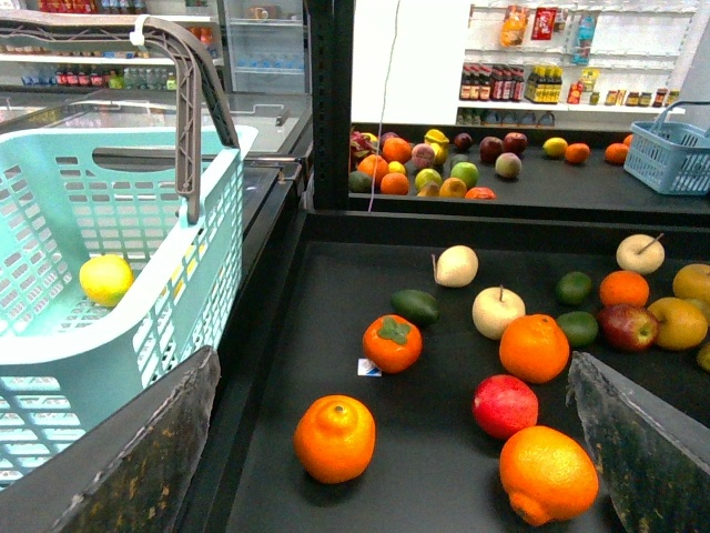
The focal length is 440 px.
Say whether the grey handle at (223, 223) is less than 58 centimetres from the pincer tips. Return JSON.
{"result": true}

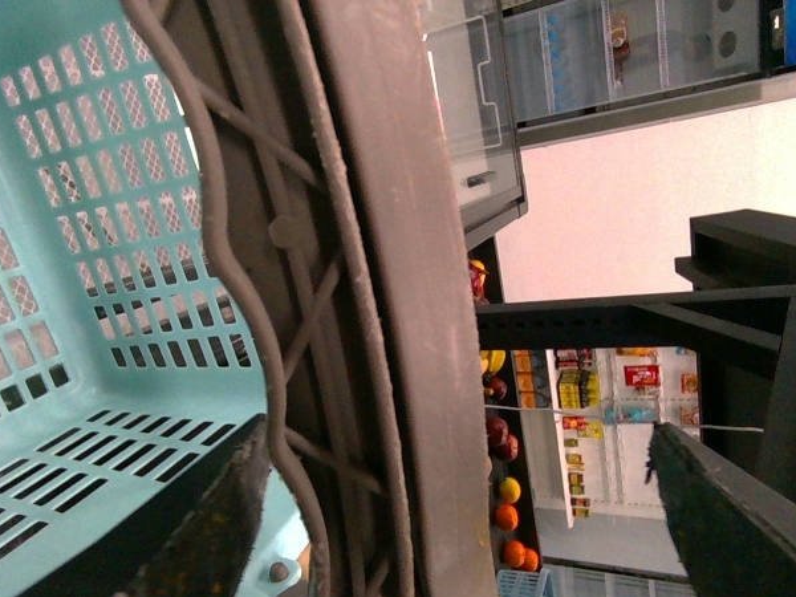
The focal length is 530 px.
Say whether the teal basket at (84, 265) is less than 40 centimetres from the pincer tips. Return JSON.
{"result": true}

